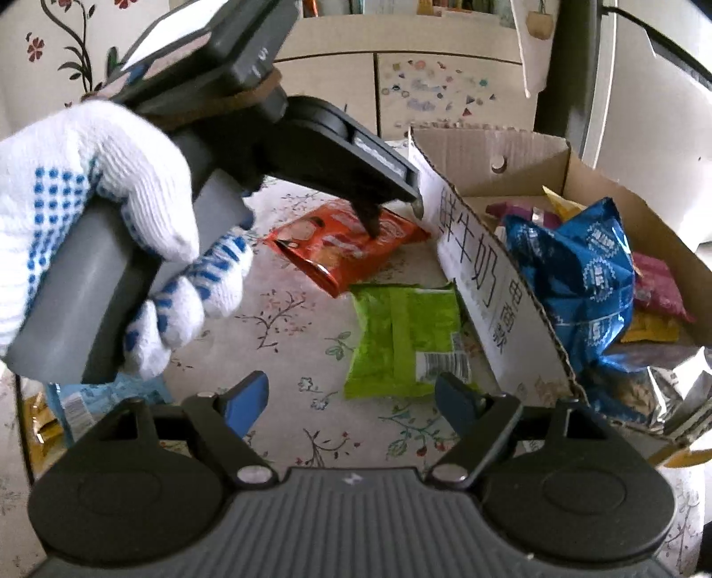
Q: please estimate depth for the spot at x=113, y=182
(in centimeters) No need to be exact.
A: 7 centimeters
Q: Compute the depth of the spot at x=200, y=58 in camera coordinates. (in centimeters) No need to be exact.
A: 7 centimeters
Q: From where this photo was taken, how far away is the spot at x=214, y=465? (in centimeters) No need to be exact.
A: 6 centimeters
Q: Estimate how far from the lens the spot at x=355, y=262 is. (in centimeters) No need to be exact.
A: 22 centimeters
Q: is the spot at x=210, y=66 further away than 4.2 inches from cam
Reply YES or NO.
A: NO
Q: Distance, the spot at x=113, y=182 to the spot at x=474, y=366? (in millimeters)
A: 185 millimeters
